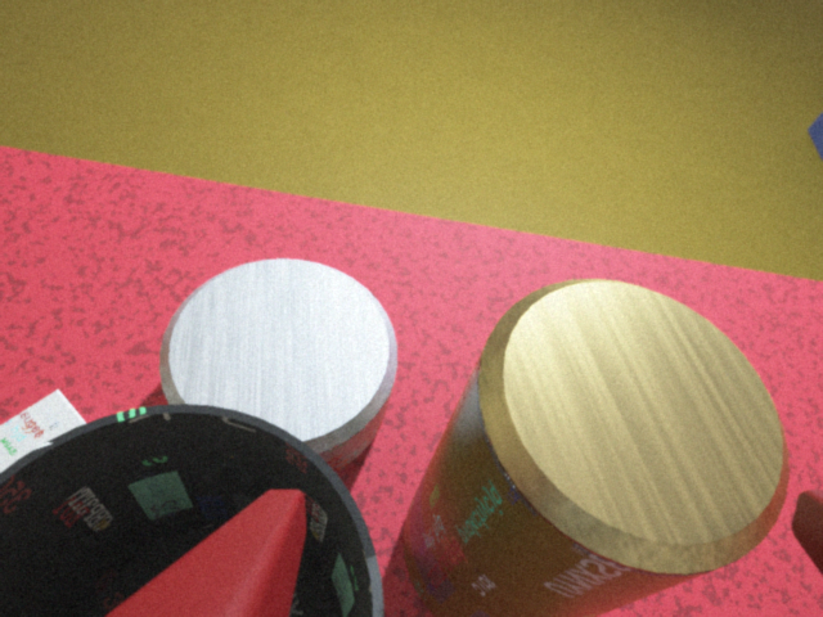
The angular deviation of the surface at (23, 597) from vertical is 2°.
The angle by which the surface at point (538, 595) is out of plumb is 0°.
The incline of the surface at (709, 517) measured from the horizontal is 0°.
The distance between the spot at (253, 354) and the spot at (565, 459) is 0.132 m.
